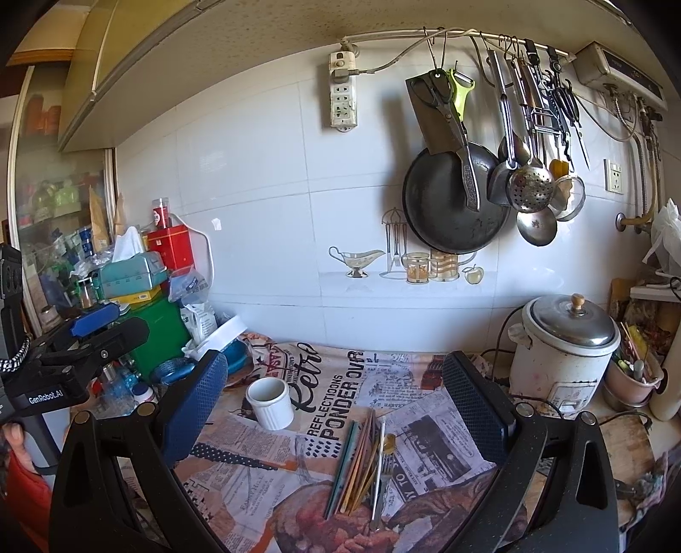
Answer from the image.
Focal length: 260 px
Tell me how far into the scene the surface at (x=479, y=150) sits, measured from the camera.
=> Approx. 0.405 meters.
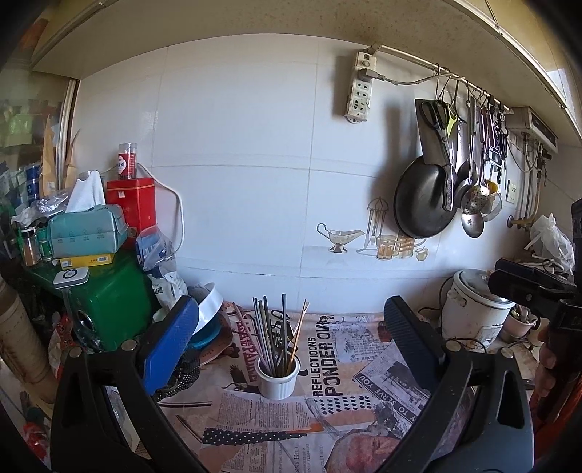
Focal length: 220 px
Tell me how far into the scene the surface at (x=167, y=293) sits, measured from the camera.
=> Approx. 0.439 meters.
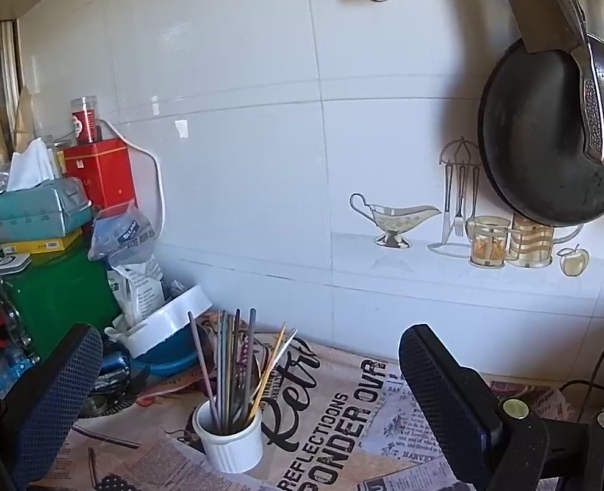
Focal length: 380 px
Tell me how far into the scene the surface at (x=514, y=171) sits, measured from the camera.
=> Approx. 0.377 meters.
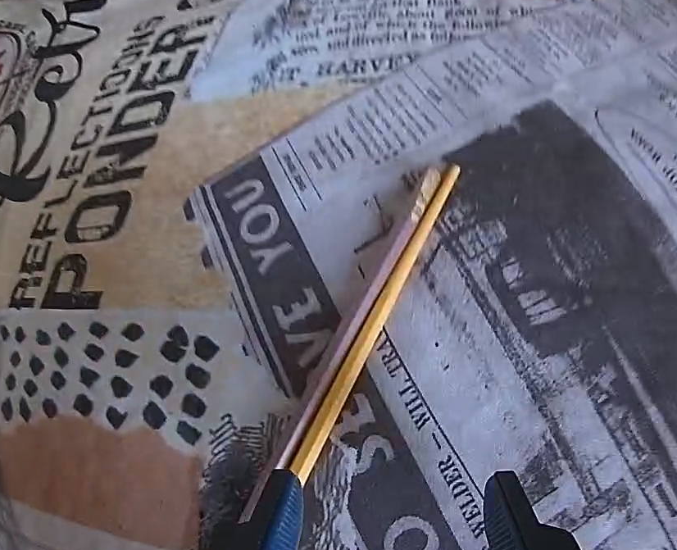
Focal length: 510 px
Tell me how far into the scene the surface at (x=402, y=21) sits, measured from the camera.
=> Approx. 0.225 meters.
